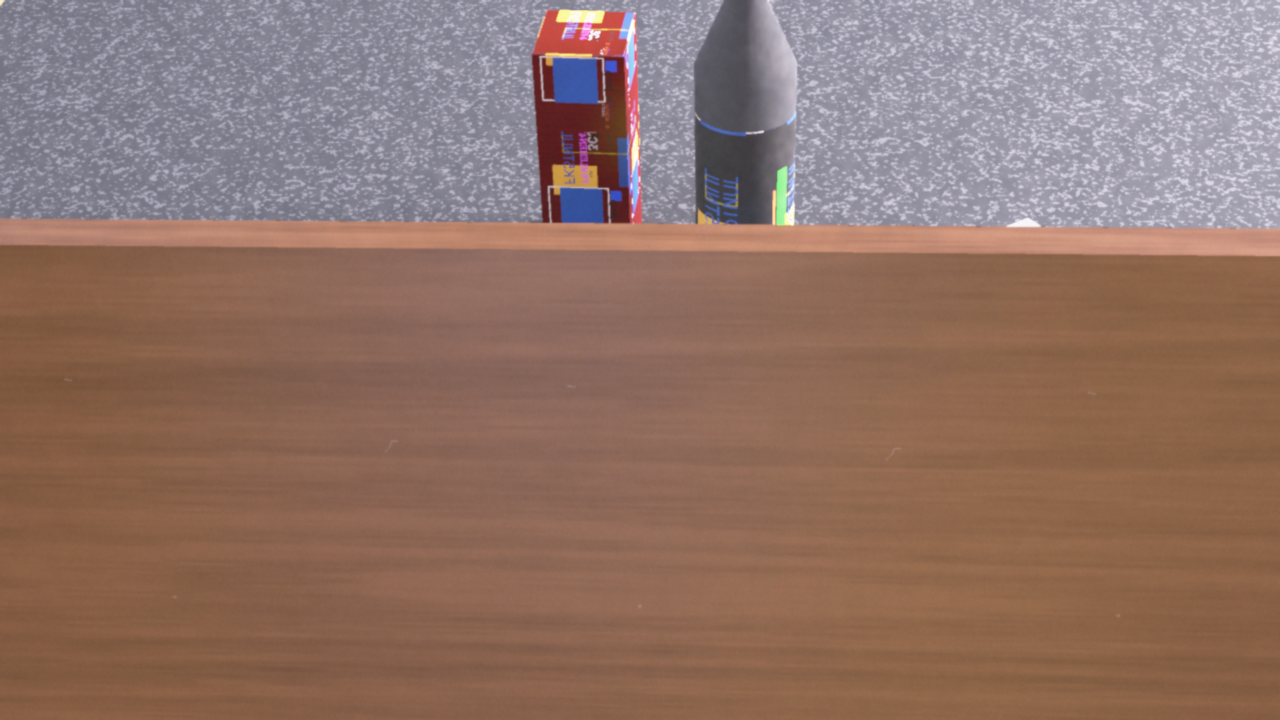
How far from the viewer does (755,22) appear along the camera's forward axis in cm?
139.2

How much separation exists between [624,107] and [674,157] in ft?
0.765

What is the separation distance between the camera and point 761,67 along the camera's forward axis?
140.0cm

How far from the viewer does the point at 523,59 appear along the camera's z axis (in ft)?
6.070

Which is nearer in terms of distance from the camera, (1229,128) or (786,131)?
(786,131)

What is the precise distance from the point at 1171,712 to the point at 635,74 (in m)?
0.764

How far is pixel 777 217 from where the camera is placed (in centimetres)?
147.6

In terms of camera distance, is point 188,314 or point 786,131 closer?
point 188,314

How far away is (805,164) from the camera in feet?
5.506

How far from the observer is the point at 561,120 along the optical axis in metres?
1.477

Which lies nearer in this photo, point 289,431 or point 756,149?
point 289,431

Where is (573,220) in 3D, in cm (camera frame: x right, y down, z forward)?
(-5.2, -11.0, 152.9)

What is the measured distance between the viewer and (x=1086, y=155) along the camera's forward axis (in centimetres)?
167.8

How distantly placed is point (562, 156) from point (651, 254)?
73.4 cm

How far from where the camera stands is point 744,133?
4.671 ft

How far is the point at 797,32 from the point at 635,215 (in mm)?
409

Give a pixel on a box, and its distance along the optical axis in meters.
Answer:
[588, 117], 1.473 meters

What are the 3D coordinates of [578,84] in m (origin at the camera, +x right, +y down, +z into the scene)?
(-0.046, -0.207, 1.458)
